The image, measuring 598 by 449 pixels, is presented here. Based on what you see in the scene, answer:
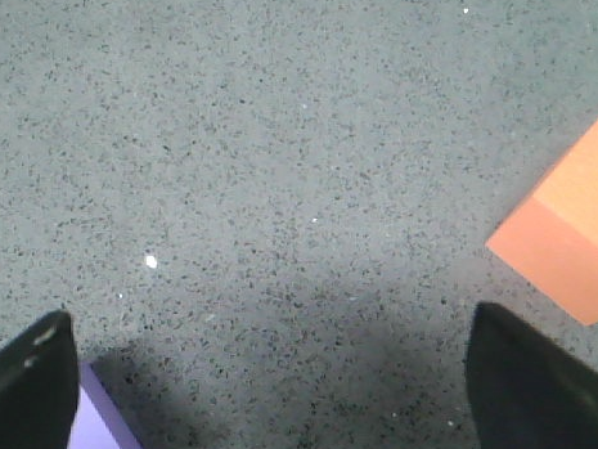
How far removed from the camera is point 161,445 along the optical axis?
0.918 ft

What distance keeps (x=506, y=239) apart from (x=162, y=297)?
6.52 inches

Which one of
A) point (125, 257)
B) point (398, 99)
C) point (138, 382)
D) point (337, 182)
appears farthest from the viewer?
point (398, 99)

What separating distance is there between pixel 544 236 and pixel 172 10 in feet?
0.777

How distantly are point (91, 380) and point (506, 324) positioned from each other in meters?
0.203

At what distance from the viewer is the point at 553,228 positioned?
274mm

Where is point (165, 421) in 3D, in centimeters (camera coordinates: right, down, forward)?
(-5.9, 8.6, 28.3)

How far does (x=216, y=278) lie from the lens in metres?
0.308

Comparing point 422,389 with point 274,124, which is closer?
point 422,389

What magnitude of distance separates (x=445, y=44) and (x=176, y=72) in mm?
157

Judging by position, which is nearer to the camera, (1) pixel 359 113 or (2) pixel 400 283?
(2) pixel 400 283

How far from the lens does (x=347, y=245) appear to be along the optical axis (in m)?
0.320

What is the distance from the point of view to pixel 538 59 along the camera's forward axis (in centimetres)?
37.1

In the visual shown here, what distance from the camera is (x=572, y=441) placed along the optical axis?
8.5 cm

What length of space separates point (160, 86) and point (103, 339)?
0.456 feet

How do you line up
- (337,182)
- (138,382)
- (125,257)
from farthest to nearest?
(337,182) → (125,257) → (138,382)

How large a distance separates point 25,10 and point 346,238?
227 millimetres

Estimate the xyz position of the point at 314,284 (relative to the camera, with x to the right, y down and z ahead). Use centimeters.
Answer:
(0.7, 2.9, 31.1)

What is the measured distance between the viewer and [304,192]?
328 mm

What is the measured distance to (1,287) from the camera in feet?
0.977

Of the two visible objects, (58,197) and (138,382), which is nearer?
(138,382)

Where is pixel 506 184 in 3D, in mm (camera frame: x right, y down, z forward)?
(109, -21, 340)

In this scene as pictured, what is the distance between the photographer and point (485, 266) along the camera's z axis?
1.056 feet
